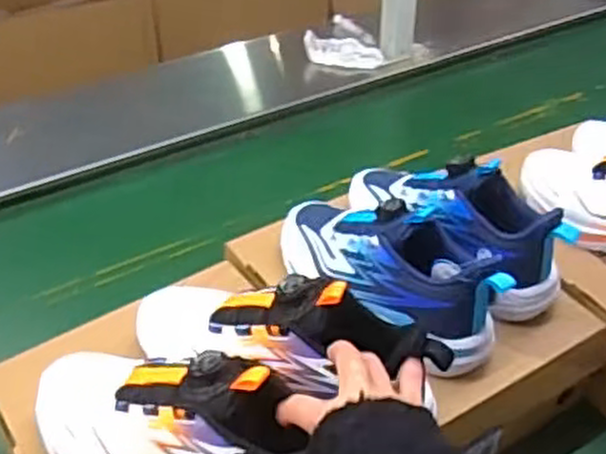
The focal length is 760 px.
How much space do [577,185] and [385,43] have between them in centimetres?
57.9

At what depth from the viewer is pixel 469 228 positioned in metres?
0.68

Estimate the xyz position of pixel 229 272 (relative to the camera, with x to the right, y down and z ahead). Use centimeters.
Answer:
(-7.3, 4.5, 75.6)

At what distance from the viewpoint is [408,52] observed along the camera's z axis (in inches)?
50.35

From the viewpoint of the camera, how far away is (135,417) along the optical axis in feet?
1.71

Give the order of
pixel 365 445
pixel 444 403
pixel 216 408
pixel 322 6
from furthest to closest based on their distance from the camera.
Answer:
pixel 322 6, pixel 444 403, pixel 216 408, pixel 365 445

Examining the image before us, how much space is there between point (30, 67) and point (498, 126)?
1.22 metres

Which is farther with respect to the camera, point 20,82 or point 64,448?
point 20,82

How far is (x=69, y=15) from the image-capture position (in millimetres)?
1882

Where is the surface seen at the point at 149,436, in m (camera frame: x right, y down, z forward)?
(-0.104, 0.141, 0.516)

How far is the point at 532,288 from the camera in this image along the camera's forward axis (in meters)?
0.68

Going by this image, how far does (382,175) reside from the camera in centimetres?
80.2

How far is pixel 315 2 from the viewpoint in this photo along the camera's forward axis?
210.4 centimetres

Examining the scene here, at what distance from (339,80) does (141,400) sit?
0.87 metres

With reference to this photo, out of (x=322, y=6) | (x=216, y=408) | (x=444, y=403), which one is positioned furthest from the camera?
(x=322, y=6)

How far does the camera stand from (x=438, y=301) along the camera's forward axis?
0.63 metres

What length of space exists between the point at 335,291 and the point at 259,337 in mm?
71

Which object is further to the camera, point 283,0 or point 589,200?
point 283,0

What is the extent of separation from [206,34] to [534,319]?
151.5 cm

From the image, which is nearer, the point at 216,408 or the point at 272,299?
the point at 216,408

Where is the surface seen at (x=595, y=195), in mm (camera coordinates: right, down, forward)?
(295, -32, 759)

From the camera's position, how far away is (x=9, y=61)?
186.4 centimetres

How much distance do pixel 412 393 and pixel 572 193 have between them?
0.39 meters
